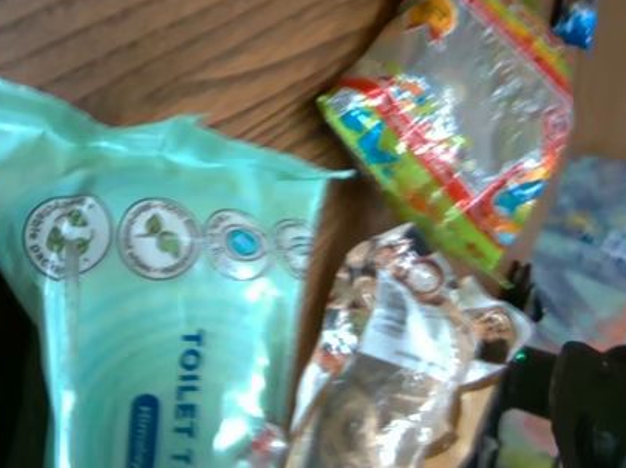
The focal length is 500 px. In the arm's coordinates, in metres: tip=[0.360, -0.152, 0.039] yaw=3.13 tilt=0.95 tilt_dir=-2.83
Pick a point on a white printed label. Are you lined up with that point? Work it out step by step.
White printed label: at (408, 329)
Where the gripper would land if lowered vertically: (268, 366)
Offset right in the picture ≈ 0.135 m
Offset up in the picture ≈ -0.054 m (measured in the arm's xy plane; from this camera angle, the point appears above the landing spot)
Picture right, in the arm's axes = (cos(yaw), sin(yaw)) = (cos(3.13), sin(3.13)) = (-1.000, 0.012)
Picture up, in the arm's axes = (-sin(yaw), cos(yaw)) = (-0.012, -1.000)
Move = offset right × picture right + offset up × picture up = 0.135 × (-1.000, 0.012) + (-0.054) × (-0.012, -1.000) = (-0.134, 0.056) m
New position = tip + move = (0.360, -0.152) + (-0.134, 0.056) = (0.226, -0.096) m
Length of the move = √((-0.134)² + 0.056²) = 0.145 m
Lined up (within 0.02 m)? 0.145 ≥ 0.02, so no
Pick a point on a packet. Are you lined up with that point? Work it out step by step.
Packet: at (447, 110)
Where the gripper would land if lowered vertically: (268, 366)
Offset right in the picture ≈ 0.141 m
Offset up in the picture ≈ 0.044 m
Picture right, in the arm's axes = (cos(yaw), sin(yaw)) = (cos(3.13), sin(3.13)) = (-1.000, 0.012)
Picture up, in the arm's axes = (-sin(yaw), cos(yaw)) = (-0.012, -1.000)
Move = offset right × picture right + offset up × picture up = 0.141 × (-1.000, 0.012) + 0.044 × (-0.012, -1.000) = (-0.142, -0.042) m
New position = tip + move = (0.360, -0.152) + (-0.142, -0.042) = (0.218, -0.194) m
Length of the move = √((-0.142)² + (-0.042)²) = 0.148 m
Lined up (within 0.02 m)? 0.148 ≥ 0.02, so no
